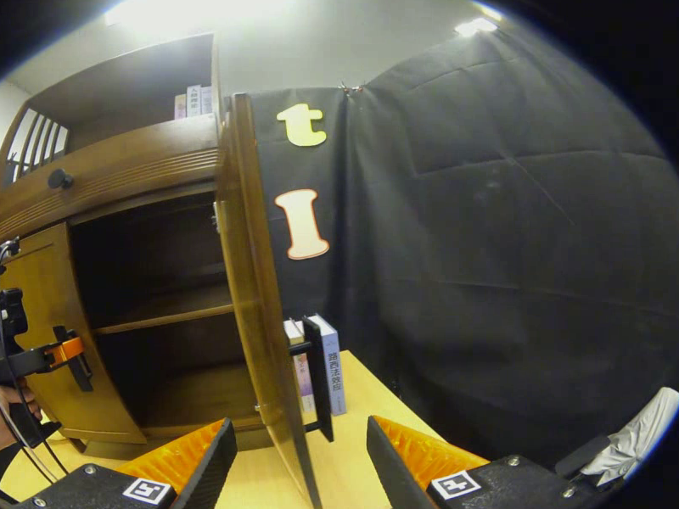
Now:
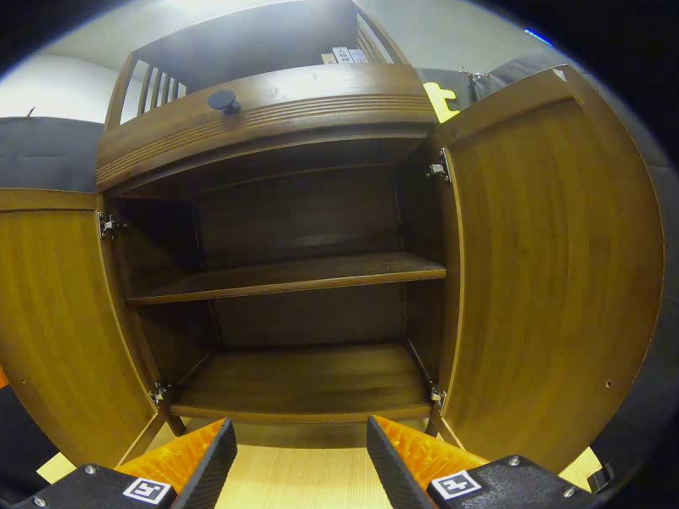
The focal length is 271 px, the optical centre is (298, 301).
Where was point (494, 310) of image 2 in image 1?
[246, 339]
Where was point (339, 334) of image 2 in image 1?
[196, 357]
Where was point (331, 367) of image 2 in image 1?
[186, 387]
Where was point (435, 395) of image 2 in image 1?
[256, 406]
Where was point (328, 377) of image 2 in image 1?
[183, 396]
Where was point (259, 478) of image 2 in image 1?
hidden
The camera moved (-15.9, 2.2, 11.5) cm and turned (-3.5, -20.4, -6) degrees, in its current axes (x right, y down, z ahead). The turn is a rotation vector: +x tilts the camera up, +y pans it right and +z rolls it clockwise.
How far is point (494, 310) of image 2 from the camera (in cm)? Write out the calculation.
In image 1: (246, 339)
Lens distortion: too large to triangulate
Depth ≈ 24.0 cm
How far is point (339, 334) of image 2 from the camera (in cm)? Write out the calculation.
In image 1: (196, 357)
Lens distortion: too large to triangulate
Depth ≈ 78.6 cm
